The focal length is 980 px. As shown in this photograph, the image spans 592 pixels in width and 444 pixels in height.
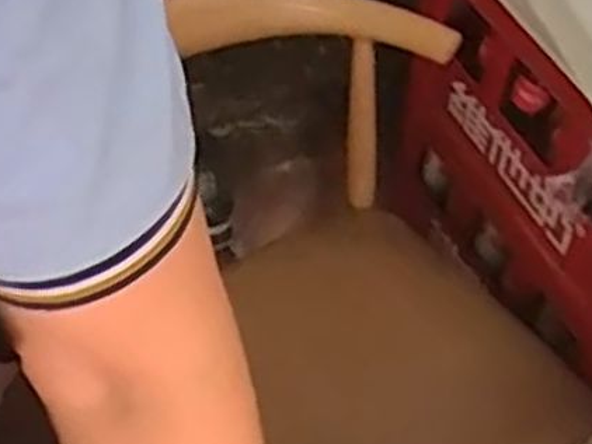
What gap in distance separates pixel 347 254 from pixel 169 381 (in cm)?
79.6

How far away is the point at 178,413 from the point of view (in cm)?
35.6

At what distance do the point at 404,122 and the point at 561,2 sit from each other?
420 mm

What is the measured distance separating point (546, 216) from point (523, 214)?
4.3cm

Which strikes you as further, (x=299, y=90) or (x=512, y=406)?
(x=299, y=90)

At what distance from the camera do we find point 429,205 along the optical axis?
4.114 feet

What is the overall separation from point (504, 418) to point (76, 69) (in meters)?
0.807

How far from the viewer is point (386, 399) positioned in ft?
3.379

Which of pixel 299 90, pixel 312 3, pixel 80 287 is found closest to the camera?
pixel 80 287

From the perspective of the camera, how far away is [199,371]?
1.159ft

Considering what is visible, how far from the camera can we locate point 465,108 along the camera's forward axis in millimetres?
1070

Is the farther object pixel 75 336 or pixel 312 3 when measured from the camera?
pixel 312 3

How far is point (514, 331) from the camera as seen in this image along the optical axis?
1.073 m

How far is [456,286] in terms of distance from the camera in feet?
3.664

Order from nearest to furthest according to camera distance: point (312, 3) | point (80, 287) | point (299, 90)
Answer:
point (80, 287)
point (312, 3)
point (299, 90)

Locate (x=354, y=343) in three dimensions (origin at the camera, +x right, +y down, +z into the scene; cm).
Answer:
(6.4, 13.1, 107.1)

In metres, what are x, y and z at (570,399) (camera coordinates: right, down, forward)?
(0.279, 0.182, 0.991)

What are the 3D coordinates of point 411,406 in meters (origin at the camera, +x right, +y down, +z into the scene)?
(0.120, 0.190, 1.021)

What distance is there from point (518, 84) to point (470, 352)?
0.292 m

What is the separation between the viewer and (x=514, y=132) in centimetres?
99.9

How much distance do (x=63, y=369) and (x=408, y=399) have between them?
717mm

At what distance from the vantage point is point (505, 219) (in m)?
1.076

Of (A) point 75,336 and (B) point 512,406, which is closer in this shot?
(A) point 75,336
